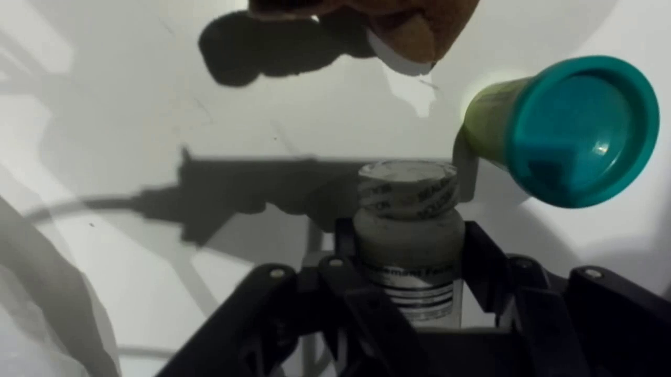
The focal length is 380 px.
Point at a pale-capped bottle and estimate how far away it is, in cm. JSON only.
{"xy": [410, 249], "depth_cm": 14.0}
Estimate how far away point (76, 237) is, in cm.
17.6
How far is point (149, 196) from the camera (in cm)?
17.4
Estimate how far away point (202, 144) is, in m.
0.17
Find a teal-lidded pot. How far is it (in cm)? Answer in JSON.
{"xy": [584, 131], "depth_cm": 13.1}
